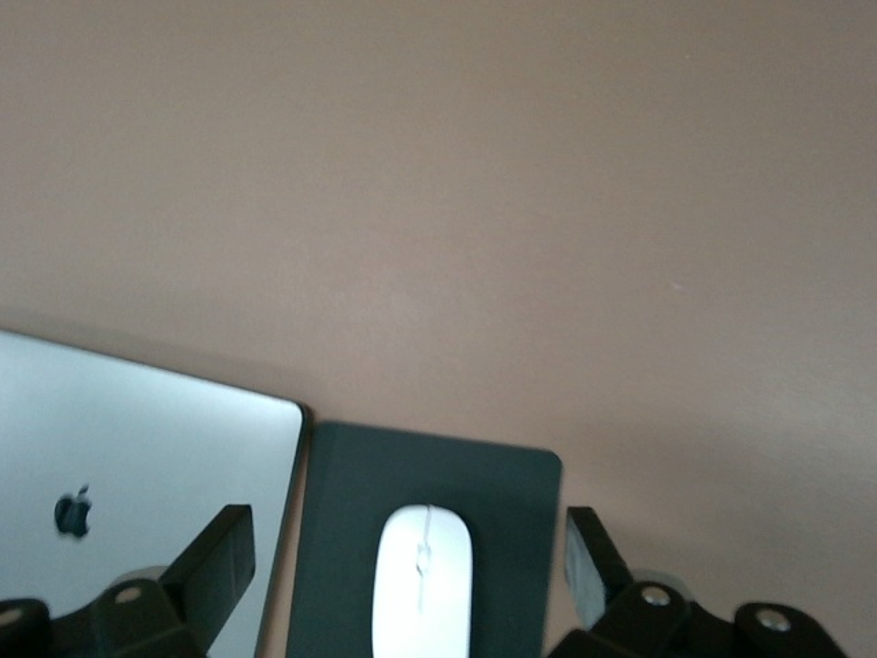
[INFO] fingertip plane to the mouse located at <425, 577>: 14.4 centimetres
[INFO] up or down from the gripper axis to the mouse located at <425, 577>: down
